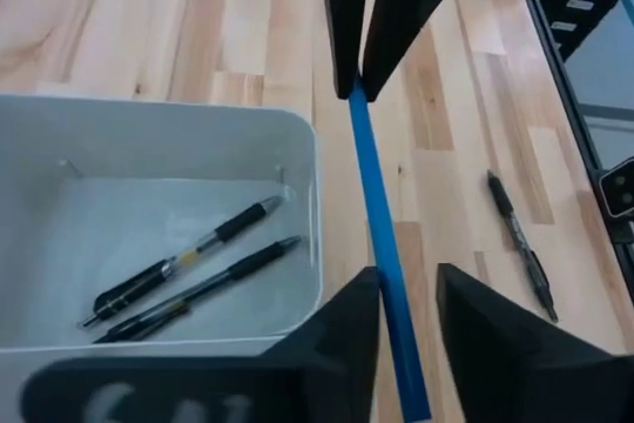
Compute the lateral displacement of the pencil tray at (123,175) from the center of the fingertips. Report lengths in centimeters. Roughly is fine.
19 cm to the left

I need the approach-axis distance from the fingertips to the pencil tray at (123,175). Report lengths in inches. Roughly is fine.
7 in

